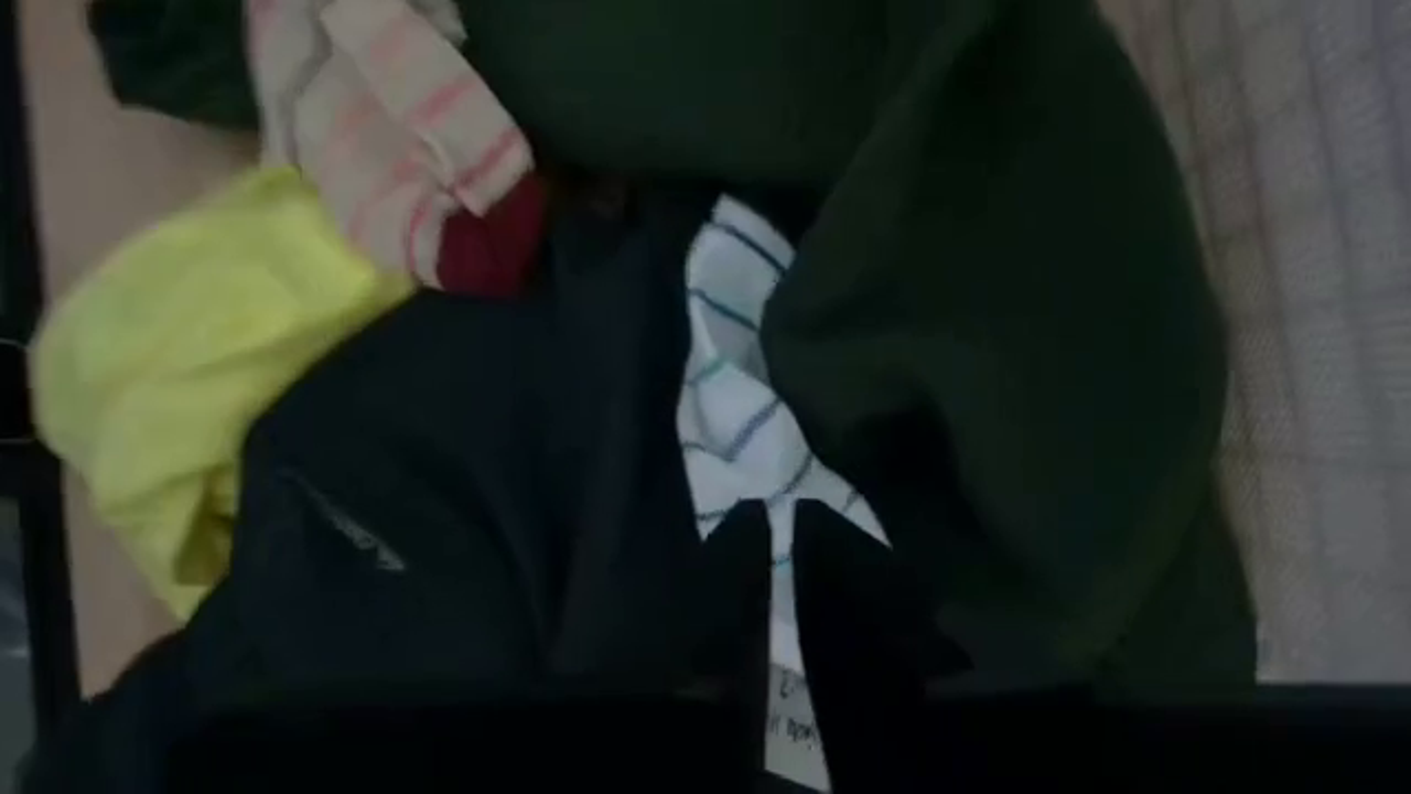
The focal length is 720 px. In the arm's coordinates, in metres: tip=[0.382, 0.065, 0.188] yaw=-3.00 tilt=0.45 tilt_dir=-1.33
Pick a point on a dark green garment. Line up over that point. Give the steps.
Dark green garment: pixel (997, 334)
Where the gripper would land: (761, 494)
Gap right in the image ≈ 0.060 m
Gap up in the image ≈ 0.042 m
Image right, in the arm's axes = (cos(yaw), sin(yaw)) = (cos(-3.00), sin(-3.00)) = (-0.990, -0.141)
Image up, in the arm's axes = (-sin(yaw), cos(yaw)) = (0.141, -0.990)
Move = gap right · image right + gap up · image up = 0.060 · (-0.990, -0.141) + 0.042 · (0.141, -0.990) = (-0.053, -0.050) m
Goal = tip + move = (0.382, 0.065) + (-0.053, -0.050) = (0.329, 0.015) m
Distance to move = √((-0.053)² + (-0.050)²) = 0.073 m
Lined up already (within 0.02 m)? 0.073 ≥ 0.02, so no
